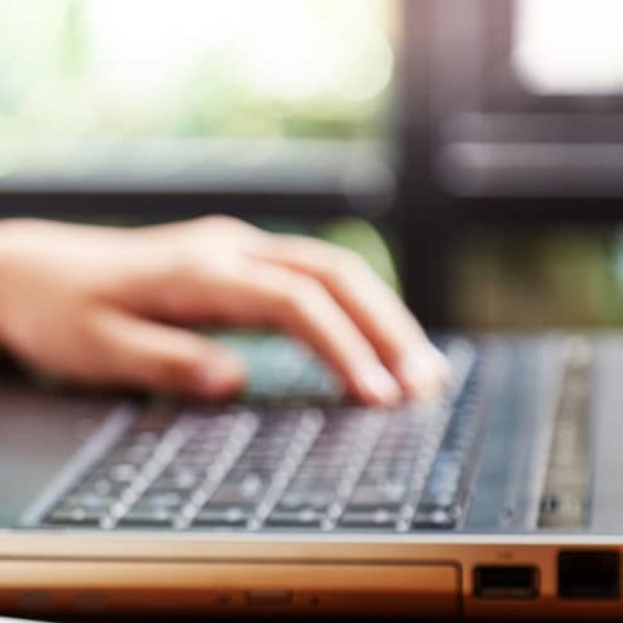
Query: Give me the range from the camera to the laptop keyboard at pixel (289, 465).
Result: approx. 72.7 cm
